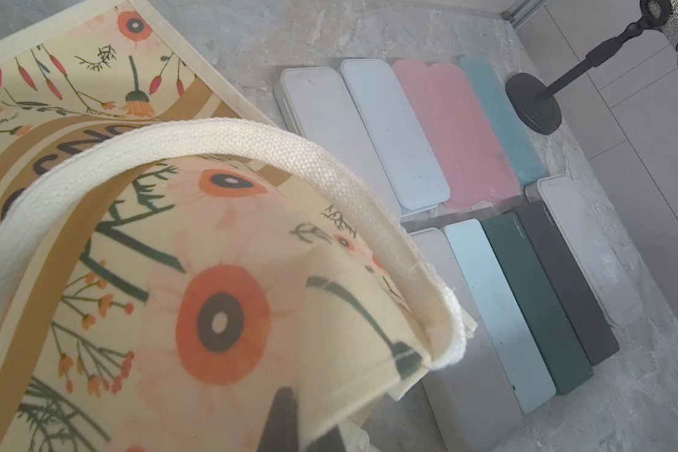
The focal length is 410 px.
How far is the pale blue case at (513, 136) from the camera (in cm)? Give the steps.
Physical size ≈ 21.8 cm
Edge pixels: (471, 56), (536, 180)
Size in the image = √((536 - 471)² + (180 - 56)²) = 140 px
Depth = focal length · physical size / size in the image = 410 · 21.8 / 140 = 63.8 cm
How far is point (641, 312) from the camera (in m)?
0.593
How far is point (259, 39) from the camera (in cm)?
51.7
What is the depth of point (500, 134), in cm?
63.4
